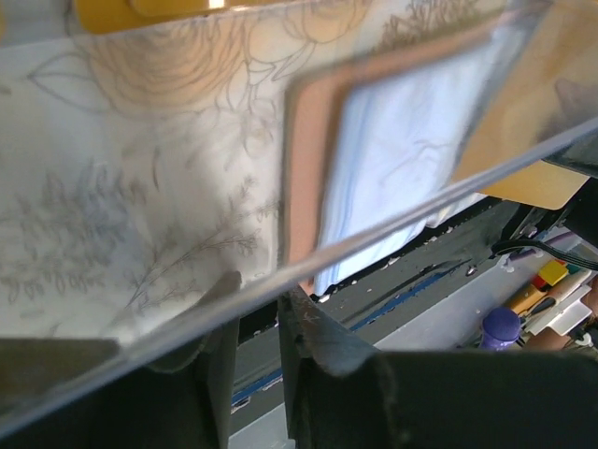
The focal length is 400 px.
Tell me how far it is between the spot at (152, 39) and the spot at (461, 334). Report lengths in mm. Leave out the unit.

619

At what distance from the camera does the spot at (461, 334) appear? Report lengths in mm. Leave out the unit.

601

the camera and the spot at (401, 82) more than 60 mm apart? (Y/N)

Y.

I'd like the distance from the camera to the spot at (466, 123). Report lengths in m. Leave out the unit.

0.171

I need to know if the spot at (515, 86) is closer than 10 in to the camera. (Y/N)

Y.

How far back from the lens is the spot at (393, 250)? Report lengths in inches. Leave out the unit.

8.8

